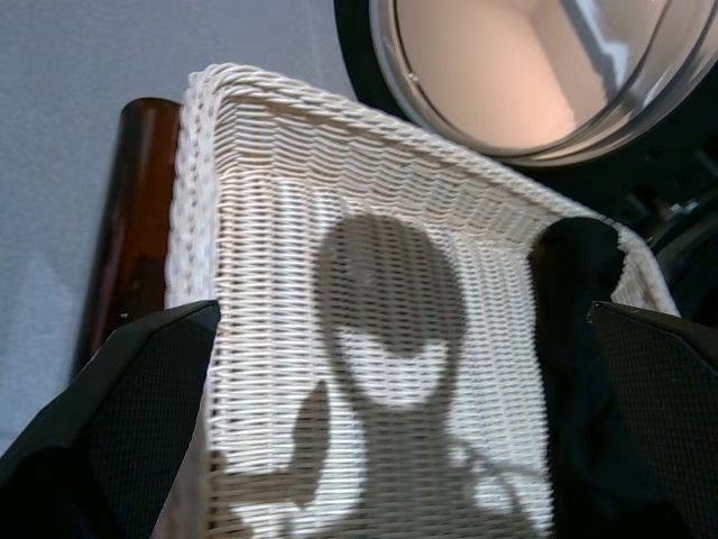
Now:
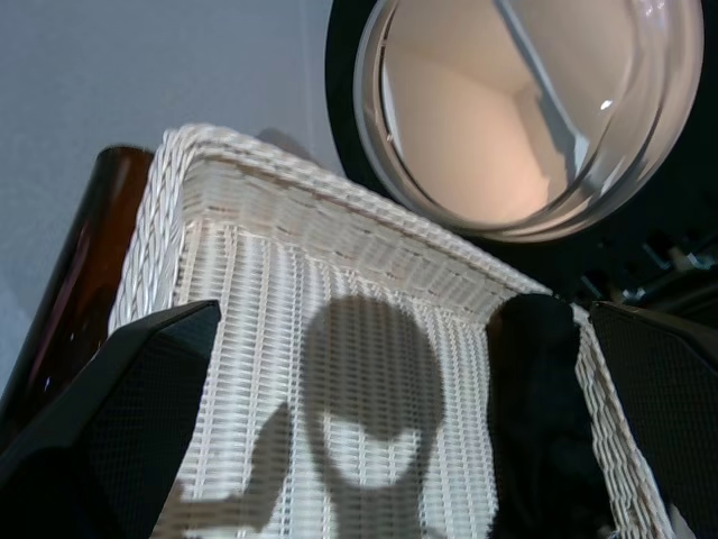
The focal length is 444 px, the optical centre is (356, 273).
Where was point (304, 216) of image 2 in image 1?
[338, 154]
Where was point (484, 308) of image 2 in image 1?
[526, 236]
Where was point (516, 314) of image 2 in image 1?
[560, 241]
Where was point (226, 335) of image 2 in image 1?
[274, 282]
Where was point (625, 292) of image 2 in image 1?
[674, 206]
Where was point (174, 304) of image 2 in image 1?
[220, 255]
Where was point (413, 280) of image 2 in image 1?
[452, 212]
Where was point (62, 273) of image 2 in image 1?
[108, 232]
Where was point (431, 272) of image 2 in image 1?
[470, 202]
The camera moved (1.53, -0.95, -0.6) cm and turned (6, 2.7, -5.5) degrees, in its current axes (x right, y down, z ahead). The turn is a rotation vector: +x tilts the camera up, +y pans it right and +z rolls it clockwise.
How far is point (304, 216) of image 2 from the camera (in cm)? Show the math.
Same point in image 1: (338, 154)
Lens distortion: small
With the camera's turn undone = (338, 154) rotated by (-6, -2.7, 5.5) degrees = (327, 200)
Shift in x = 327 - 304 = 23 px
Pixels from centre = 327 - 356 = -29 px
Depth = (focal length * move right - pixels from centre * move ahead) / shift = (444 * 1.53 - (-29) * (-0.6)) / 23 = (679.32 - 17.4) / 23 = 661.92 / 23 = 28.8 cm
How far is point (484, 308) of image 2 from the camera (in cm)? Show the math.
Same point in image 1: (526, 236)
Lens distortion: small
With the camera's turn undone = (526, 236) rotated by (-6, -2.7, 5.5) degrees = (503, 298)
Shift in x = 503 - 484 = 19 px
Pixels from centre = 503 - 356 = 147 px
Depth = (focal length * move right - pixels from centre * move ahead) / shift = (444 * 1.53 - 147 * (-0.6)) / 19 = (679.32 - (-88.2)) / 19 = 767.52 / 19 = 40.4 cm
